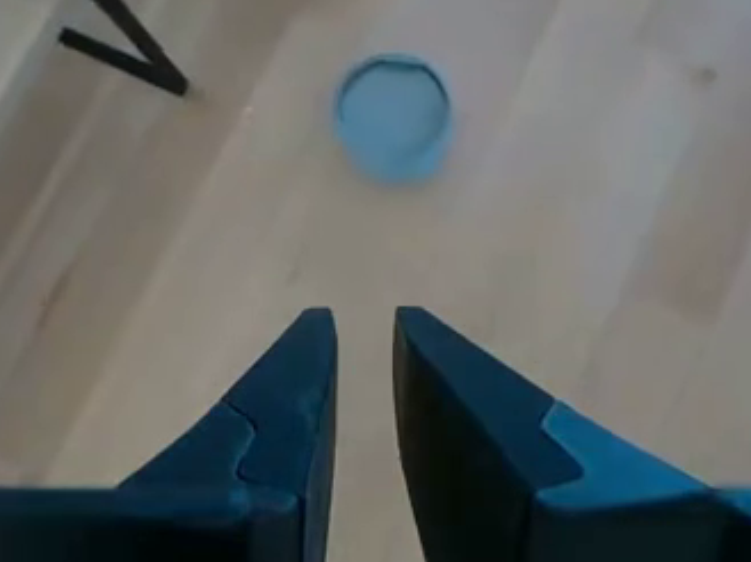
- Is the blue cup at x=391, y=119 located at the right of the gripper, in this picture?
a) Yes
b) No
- a
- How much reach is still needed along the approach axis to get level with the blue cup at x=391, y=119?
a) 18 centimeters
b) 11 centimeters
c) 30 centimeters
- c
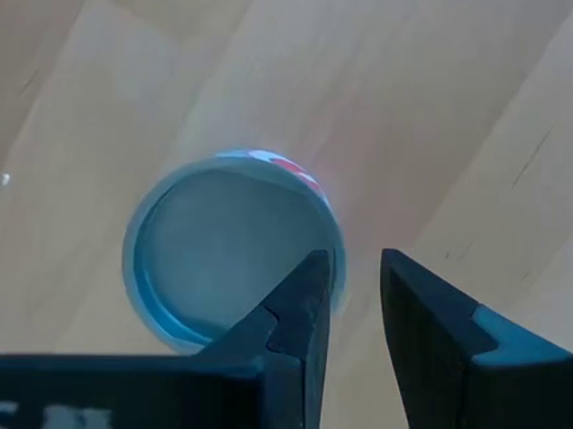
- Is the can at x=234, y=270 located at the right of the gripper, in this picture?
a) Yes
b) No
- b
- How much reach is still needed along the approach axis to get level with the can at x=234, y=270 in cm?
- 2 centimeters
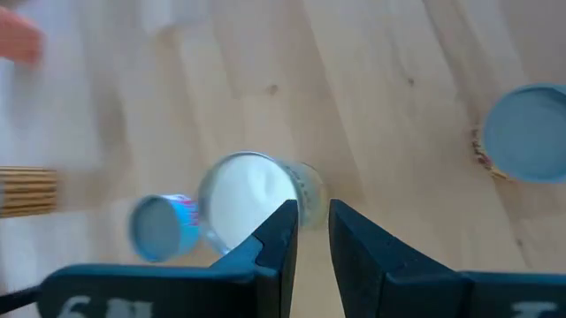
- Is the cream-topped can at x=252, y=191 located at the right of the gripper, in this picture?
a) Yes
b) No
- b
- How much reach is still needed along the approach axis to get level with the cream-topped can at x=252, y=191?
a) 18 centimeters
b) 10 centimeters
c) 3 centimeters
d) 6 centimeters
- d
